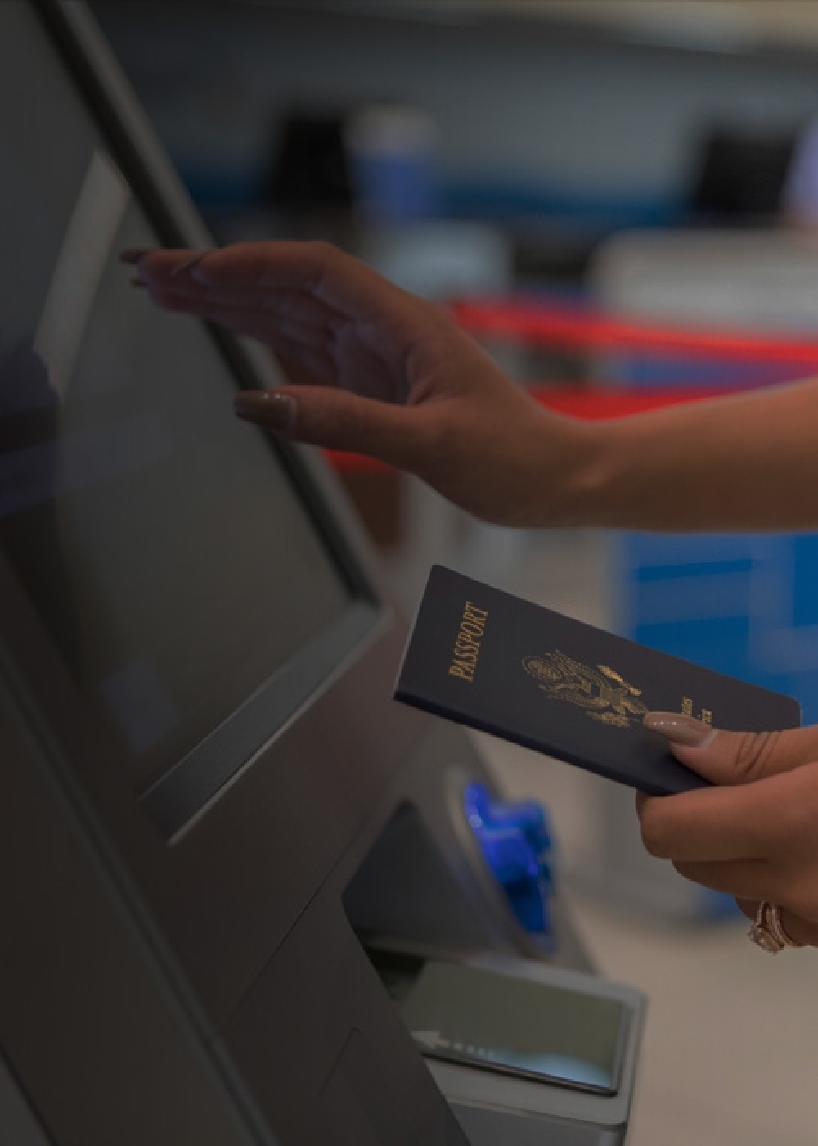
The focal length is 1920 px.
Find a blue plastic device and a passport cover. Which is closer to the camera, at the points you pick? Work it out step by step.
Blue plastic device: at (516, 853), depth ≈ 75.0 cm
Passport cover: at (568, 683), depth ≈ 56.1 cm
Compare the depths: 56.1 < 75.0
Answer: passport cover
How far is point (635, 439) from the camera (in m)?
0.743
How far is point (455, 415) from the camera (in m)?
0.680
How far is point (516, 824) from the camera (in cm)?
75.8
